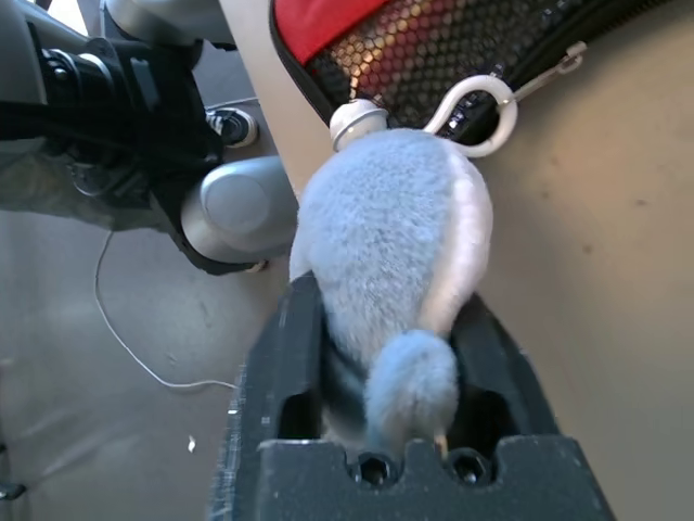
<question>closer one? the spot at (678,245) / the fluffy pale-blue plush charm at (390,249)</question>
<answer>The fluffy pale-blue plush charm at (390,249).</answer>
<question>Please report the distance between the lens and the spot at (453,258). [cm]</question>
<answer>Approximately 9.6 cm.</answer>
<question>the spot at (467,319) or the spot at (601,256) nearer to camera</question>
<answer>The spot at (467,319).</answer>
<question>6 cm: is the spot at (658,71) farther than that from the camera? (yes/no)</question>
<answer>Yes.</answer>
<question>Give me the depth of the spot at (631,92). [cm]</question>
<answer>Approximately 14.7 cm.</answer>
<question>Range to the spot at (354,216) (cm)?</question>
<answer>Approximately 10.7 cm.</answer>
